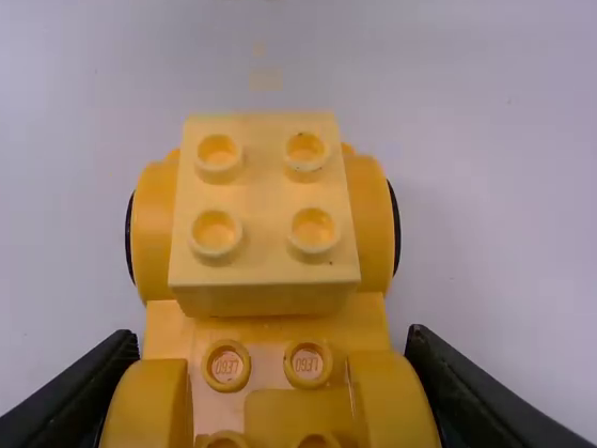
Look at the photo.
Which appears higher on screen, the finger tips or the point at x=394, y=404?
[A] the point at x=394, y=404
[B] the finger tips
[B]
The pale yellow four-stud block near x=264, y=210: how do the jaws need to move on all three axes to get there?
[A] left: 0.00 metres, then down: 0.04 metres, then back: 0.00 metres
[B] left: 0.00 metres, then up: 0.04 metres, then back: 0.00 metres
[B]
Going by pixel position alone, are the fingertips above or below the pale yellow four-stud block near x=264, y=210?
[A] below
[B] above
[A]
